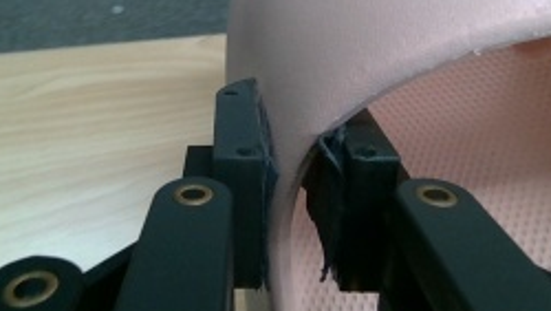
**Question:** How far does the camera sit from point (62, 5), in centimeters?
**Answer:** 107.0 cm, roughly.

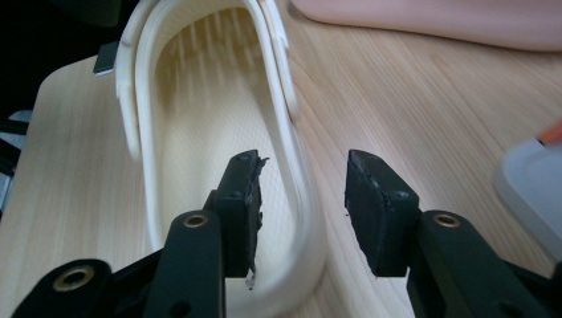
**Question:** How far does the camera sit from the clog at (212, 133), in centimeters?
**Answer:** 21.9 cm, roughly.

